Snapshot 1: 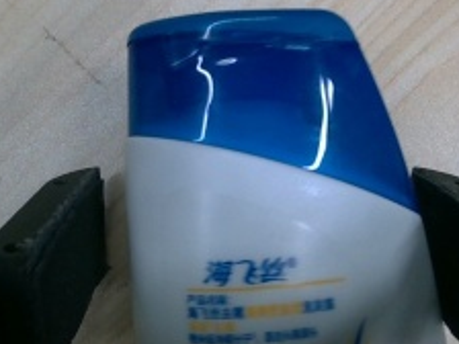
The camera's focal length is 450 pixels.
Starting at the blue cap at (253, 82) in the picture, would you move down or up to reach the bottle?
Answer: down
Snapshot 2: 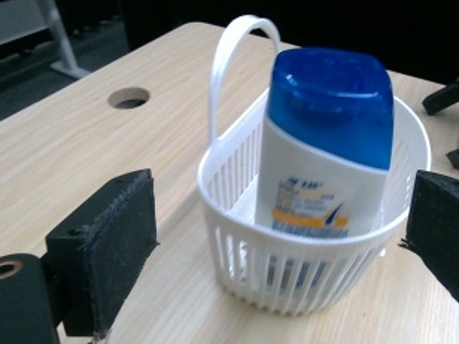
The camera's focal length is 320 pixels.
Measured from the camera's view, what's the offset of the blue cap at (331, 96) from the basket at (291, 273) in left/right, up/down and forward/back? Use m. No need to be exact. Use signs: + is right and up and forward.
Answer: 0.01, 0.08, -0.06
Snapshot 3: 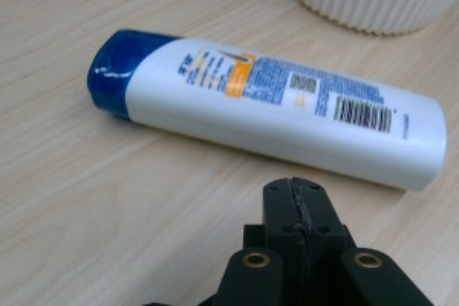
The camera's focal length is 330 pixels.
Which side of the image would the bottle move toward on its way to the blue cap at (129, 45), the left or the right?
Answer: left
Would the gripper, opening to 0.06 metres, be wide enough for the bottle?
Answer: Yes
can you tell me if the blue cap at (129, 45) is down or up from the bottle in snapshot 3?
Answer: up
